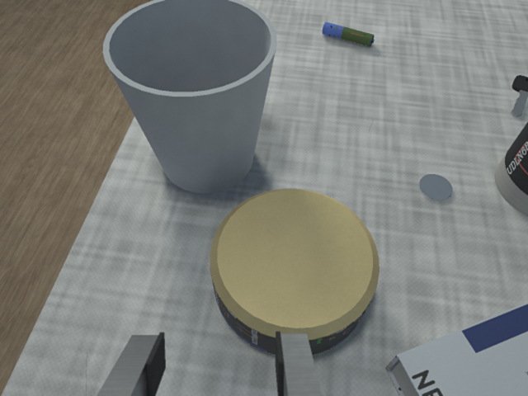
Question: Is the key to the gripper's left or to its right?
Answer: Right

Question: which way to nudge the arm for the coin, left or right
Answer: Right

Question: Work out how far left or right the battery is from the claw.
Answer: 0.091 meters right

Question: Looking at the image, is the spot at pixel (330, 177) situated on the gripper's left or right?
Answer: Right

Question: How far laterally do the gripper fingers have to travel to be aligned with the cup?
Answer: 0.030 meters left

Question: To grab the can, do I steer left or right?
Answer: Right

Question: How should I move, left or right, to get my gripper in line with the spot at pixel (190, 199)?
Answer: Left

Question: how far do I still have to push forward to be even with the can
Answer: 0.083 meters

